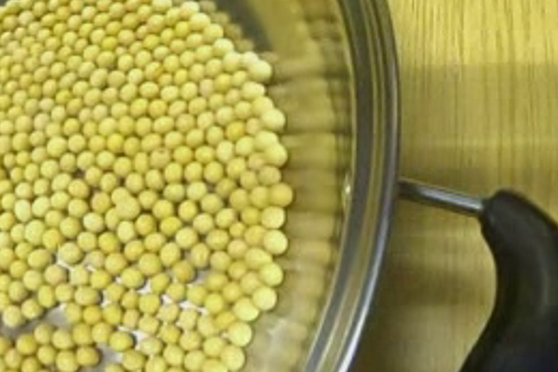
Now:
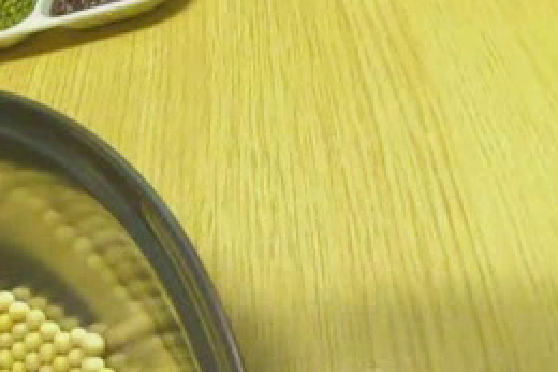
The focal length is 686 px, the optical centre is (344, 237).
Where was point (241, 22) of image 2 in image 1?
out of view
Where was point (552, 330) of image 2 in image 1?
out of view
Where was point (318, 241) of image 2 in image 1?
out of view
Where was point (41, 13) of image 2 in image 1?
out of view
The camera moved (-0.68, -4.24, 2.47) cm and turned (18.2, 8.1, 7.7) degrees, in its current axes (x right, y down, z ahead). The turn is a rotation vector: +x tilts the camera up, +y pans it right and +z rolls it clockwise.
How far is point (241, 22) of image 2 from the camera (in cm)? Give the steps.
In image 1: out of view, so can't triangulate
Depth by eye: about 29.8 cm
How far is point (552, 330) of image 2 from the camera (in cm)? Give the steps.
In image 1: out of view, so can't triangulate
Depth by eye: about 19.0 cm
